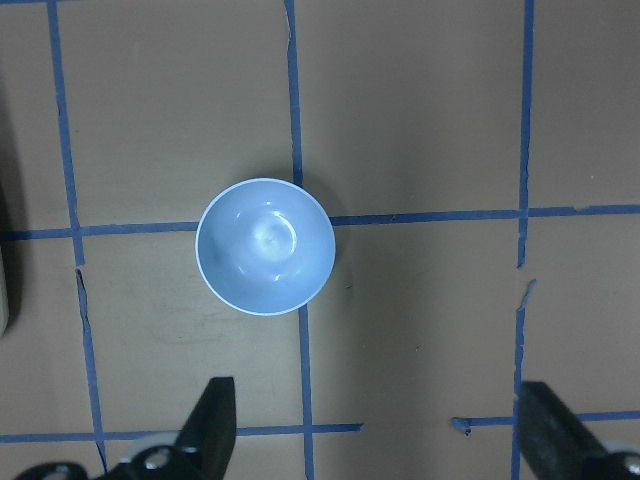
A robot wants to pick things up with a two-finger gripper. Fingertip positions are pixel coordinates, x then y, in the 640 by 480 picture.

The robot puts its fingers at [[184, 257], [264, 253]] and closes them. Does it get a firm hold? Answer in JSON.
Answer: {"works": true}

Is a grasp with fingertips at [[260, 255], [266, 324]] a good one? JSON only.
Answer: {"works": true}

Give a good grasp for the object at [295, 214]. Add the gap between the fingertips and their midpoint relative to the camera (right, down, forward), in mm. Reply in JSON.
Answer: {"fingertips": [[190, 252], [264, 244]], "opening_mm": 76, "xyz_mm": [-98, 7, 477]}

